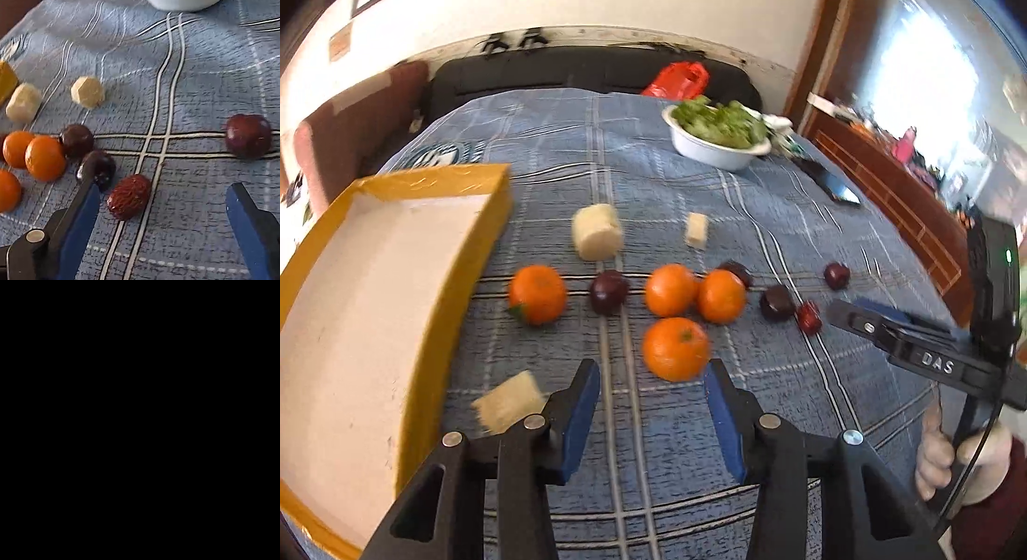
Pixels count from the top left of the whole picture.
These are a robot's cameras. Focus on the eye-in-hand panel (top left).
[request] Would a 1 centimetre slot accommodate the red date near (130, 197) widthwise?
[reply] no
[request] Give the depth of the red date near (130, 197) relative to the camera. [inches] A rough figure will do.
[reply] around 6 inches
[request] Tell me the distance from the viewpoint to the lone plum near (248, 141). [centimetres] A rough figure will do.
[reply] around 14 centimetres
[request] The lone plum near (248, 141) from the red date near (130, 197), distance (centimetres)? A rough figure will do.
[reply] around 8 centimetres
